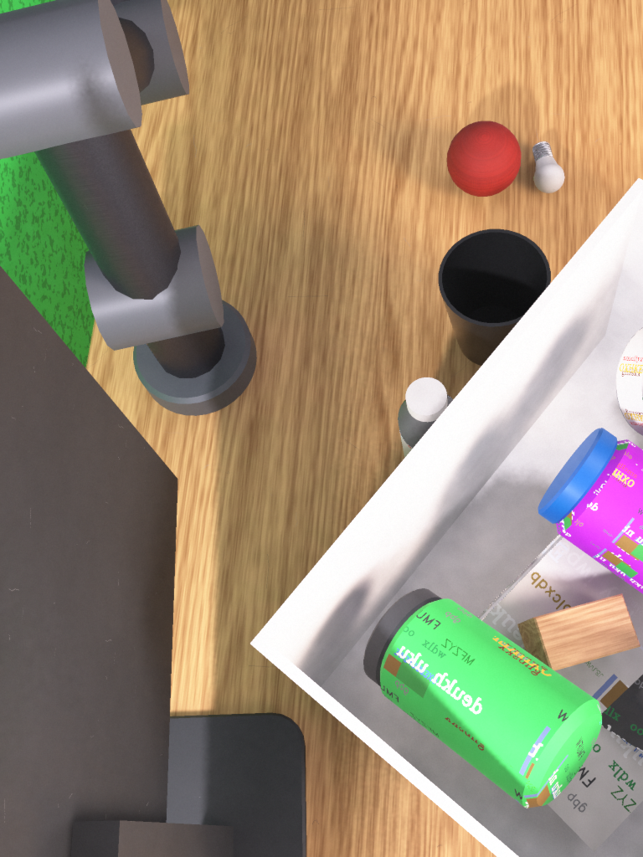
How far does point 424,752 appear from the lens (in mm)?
791

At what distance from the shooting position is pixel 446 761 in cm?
78.6

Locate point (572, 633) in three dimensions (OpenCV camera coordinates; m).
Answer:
(0.165, 0.135, 0.683)

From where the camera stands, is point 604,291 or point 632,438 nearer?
point 604,291

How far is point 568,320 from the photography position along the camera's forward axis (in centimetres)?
75.2

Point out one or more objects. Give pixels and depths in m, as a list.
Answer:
- jar [483, 696]: 0.623 m

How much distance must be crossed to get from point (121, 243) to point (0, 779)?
38.4 centimetres

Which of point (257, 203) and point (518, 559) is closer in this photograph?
point (518, 559)

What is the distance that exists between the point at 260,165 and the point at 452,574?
44.6 centimetres

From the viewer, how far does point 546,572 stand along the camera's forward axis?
2.395 feet

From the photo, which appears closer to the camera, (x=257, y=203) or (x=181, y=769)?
(x=181, y=769)

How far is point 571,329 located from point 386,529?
0.219 metres

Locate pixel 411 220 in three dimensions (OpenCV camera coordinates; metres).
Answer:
(0.084, -0.194, 0.967)

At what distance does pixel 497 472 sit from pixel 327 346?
192 mm

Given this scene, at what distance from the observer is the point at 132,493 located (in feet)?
2.234

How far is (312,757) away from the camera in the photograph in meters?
0.804

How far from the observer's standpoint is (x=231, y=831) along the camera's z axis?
0.776 m

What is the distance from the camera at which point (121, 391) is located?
944 millimetres
